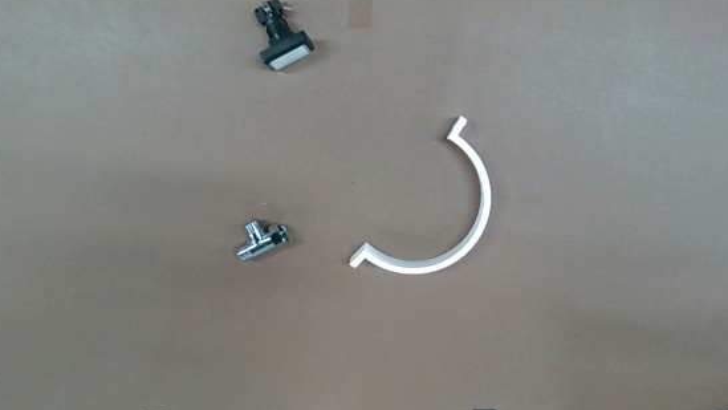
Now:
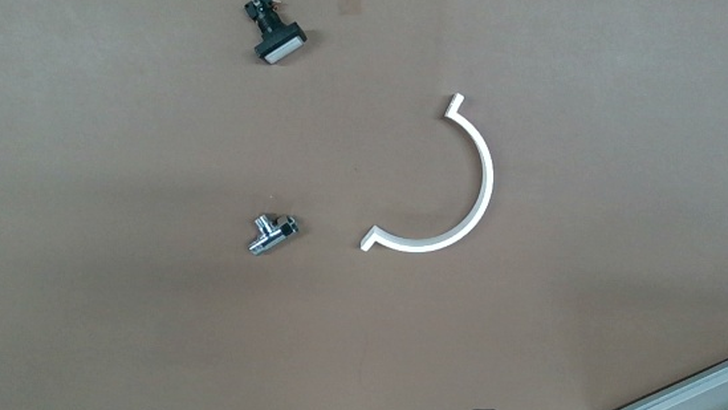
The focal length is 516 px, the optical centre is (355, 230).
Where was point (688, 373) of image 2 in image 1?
out of view
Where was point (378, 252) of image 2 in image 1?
[367, 270]
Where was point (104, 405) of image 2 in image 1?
[78, 397]
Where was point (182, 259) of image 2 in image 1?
[170, 258]
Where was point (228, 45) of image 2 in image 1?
[235, 48]
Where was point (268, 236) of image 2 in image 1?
[257, 243]
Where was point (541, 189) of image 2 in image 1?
[540, 221]
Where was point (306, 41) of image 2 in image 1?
[314, 51]
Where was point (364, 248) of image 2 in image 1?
[352, 265]
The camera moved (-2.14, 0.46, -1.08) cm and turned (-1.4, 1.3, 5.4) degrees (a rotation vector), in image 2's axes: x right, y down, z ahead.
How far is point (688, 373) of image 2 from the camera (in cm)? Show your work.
In image 1: out of view, so can't triangulate
Depth by eye ≈ 60.6 cm
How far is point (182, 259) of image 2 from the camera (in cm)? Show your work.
In image 1: (170, 258)
Lens distortion: small
Without the rotation = (170, 258) rotated by (1.4, -1.3, -5.4) degrees = (160, 264)
Disparity in x = 160 - 182 = -22 px
Pixels from centre = 160 - 355 = -195 px
Depth = (focal length · move right - pixels from centre · move ahead) / disparity = (516 · (-2.14) - (-195) · (-1.08)) / (-22) = (-1104.24 - 210.6) / (-22) = -1314.84 / (-22) = 59.8 cm
